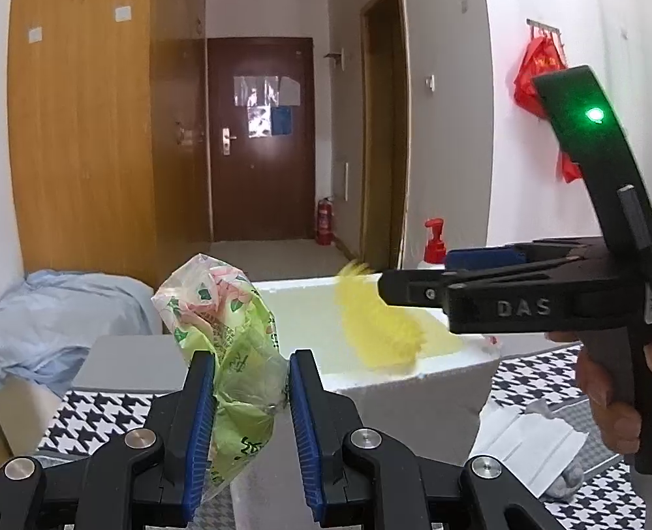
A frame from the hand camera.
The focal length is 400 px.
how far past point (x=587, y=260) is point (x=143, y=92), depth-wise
1.04 m

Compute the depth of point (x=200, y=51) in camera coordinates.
2.97 m

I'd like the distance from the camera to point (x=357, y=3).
2.65 m

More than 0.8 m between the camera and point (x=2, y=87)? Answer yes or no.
yes

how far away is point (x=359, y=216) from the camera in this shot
3.13 m

